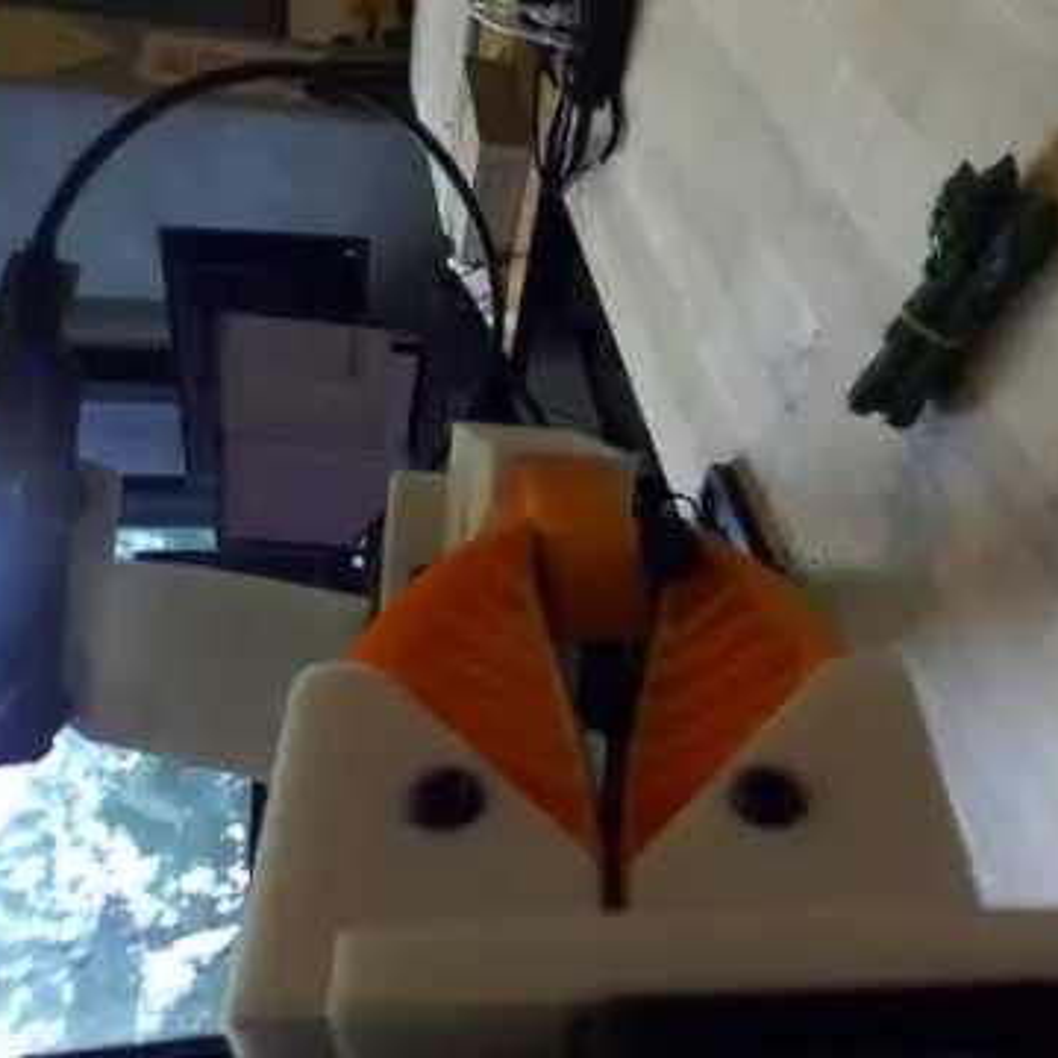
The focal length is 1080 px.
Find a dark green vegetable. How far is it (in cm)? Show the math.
Pixel: (1000, 221)
Edge pixels: (896, 426), (1021, 176)
Span in the image = √((1021 − 896)² + (426 − 176)²) = 280 px
Physical span ≈ 9.1 cm
Distance from the camera = focal length × physical span / span in the image = 1080 × 9.1 / 280 = 35.1 cm
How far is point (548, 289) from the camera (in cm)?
111.5
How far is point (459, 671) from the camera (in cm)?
15.7
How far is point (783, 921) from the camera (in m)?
0.109
